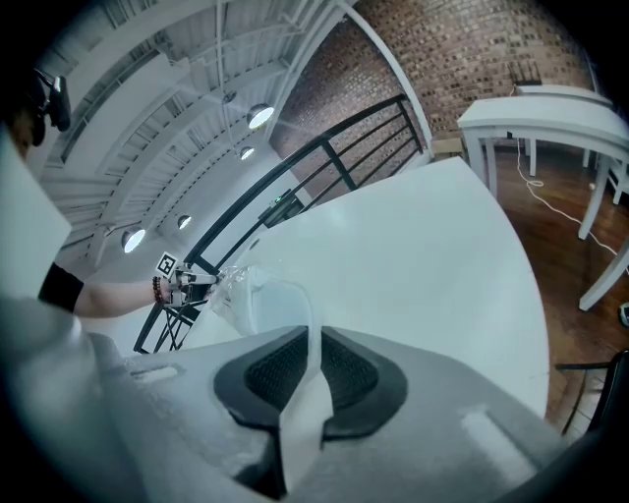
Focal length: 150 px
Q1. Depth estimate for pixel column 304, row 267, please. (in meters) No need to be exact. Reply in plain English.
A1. Looking through the camera, pixel column 304, row 267 is about 0.27 m away.

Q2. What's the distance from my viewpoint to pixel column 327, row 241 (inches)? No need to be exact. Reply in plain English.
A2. Along the camera's viewing axis, pixel column 327, row 241 is 11 in out.

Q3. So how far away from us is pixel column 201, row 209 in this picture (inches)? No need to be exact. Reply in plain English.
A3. From the lens, pixel column 201, row 209 is about 197 in away.

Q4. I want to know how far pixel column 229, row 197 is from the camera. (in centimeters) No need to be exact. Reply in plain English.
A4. The z-distance from the camera to pixel column 229, row 197 is 542 cm.

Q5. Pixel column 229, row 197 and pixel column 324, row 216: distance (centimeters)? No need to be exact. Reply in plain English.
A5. distance from pixel column 229, row 197 to pixel column 324, row 216 is roughly 655 cm

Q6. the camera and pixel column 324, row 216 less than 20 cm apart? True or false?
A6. false

